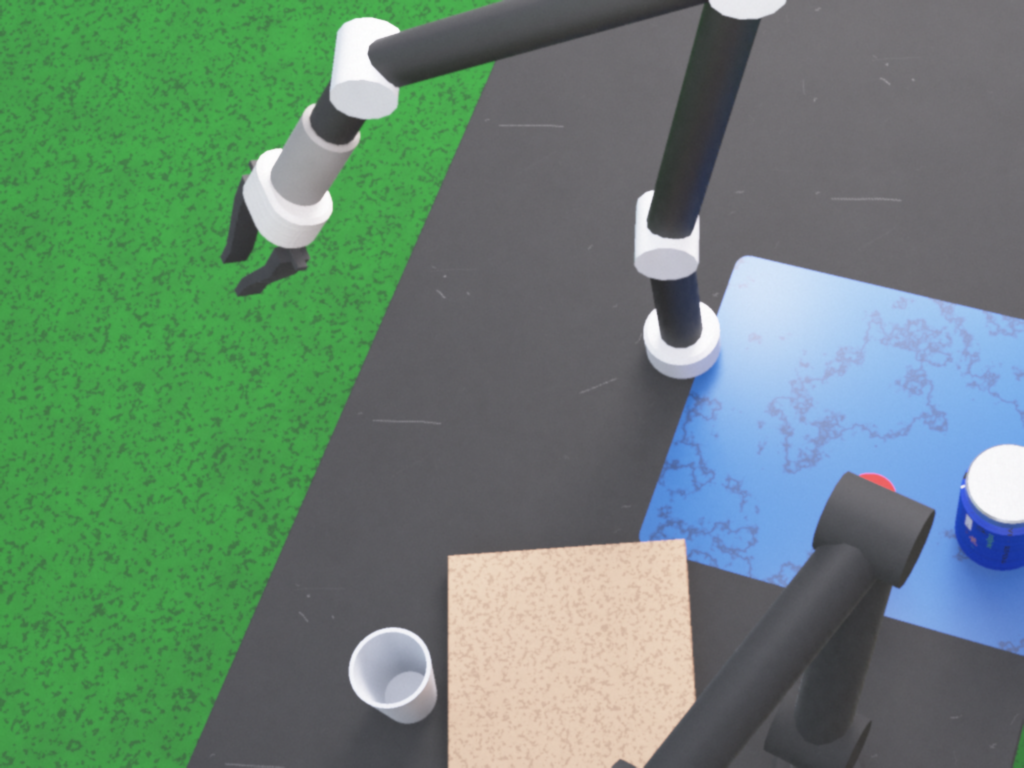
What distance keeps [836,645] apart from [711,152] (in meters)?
0.375

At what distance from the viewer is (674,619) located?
1.529 metres

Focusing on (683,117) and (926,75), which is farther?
(926,75)

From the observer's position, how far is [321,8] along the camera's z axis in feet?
9.903

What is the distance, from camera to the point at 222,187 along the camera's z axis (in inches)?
113.56

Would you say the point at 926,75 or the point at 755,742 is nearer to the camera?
the point at 755,742

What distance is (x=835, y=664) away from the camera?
1.256 m

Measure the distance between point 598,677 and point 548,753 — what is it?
7.6 centimetres

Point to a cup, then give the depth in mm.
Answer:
(394,674), 1559 mm

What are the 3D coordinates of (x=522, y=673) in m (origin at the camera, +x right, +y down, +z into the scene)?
(0.009, 0.244, 1.528)

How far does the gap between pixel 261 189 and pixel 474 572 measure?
37.7 cm

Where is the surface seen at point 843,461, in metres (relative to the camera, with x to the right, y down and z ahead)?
(0.291, 0.068, 1.592)

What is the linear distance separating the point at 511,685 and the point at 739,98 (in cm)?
63.3

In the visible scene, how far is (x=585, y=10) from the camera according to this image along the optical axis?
123.8 cm

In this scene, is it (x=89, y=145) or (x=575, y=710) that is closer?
(x=575, y=710)

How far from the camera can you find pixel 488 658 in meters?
1.539

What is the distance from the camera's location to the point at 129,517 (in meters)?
2.643

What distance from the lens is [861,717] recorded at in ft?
4.392
